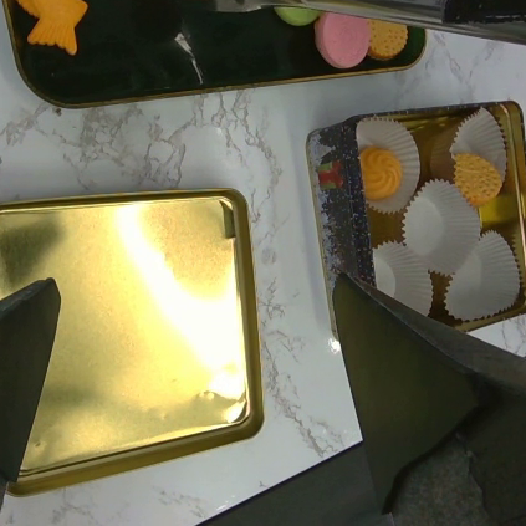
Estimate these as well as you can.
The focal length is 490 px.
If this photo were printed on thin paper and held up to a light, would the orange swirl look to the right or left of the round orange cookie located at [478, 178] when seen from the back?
right
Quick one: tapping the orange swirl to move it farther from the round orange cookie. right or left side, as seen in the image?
right
